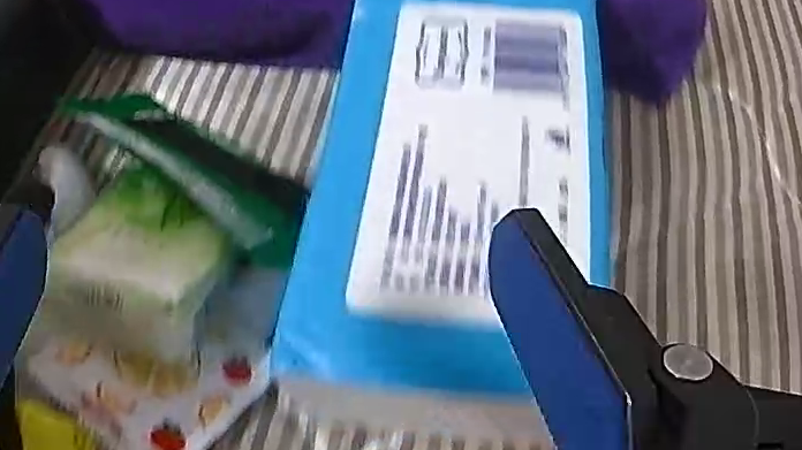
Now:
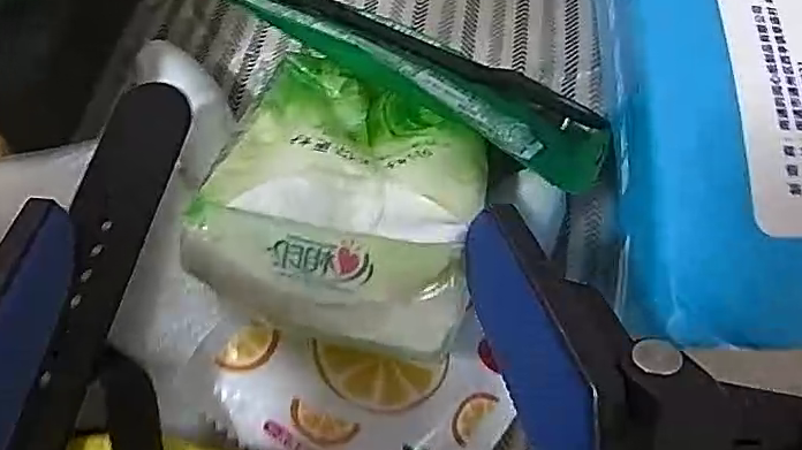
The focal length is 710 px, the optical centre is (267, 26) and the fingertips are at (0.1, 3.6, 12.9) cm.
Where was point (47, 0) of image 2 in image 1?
out of view
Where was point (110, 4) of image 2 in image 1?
[25, 118]
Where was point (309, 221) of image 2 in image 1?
[105, 274]
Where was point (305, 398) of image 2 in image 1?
[106, 384]
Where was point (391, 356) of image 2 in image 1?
[161, 364]
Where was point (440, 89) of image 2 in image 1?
[212, 197]
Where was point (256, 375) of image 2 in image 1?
[78, 367]
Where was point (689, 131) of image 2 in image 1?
[320, 238]
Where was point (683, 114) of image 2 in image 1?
[321, 226]
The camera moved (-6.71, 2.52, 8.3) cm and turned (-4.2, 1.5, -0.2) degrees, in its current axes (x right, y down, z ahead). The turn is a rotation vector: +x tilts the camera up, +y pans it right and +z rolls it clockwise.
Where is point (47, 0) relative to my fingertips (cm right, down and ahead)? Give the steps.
In image 1: out of view, so can't triangulate
Depth by eye ≈ 18.5 cm
Right of the camera ≈ -5.9 cm
Down from the camera ≈ -0.7 cm
From the fingertips = (right, down, depth) − fingertips = (-5.9, -0.7, 18.5) − (0.1, 3.6, 12.9) = (-6.0, -4.3, 5.6) cm
Between the fingers? no
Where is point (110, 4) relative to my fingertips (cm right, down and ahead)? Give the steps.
In image 1: (25, 118)
Lens distortion: too large to triangulate
Depth by eye ≈ 21.4 cm
Right of the camera = (x − centre x) × depth ÷ focal length = (110 − 267) × 21.4 ÷ 710 = -4.7 cm
Down from the camera = (y − centre y) × depth ÷ focal length = (4 − 26) × 21.4 ÷ 710 = -0.7 cm
From the fingertips = (right, down, depth) − fingertips = (-4.7, -0.7, 21.4) − (0.1, 3.6, 12.9) = (-4.8, -4.3, 8.5) cm
Between the fingers? no
